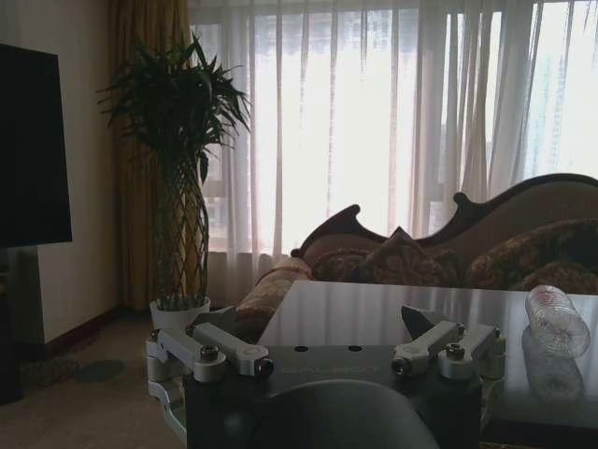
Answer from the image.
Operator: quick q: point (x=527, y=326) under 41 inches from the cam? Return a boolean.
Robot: true
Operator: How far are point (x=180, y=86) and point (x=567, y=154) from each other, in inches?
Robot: about 93.5 inches
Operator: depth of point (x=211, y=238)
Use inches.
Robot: about 107.4 inches
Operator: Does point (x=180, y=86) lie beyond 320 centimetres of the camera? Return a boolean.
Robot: false
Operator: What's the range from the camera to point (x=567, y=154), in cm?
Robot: about 233.3 centimetres
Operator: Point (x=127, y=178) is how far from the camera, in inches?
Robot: about 99.9 inches
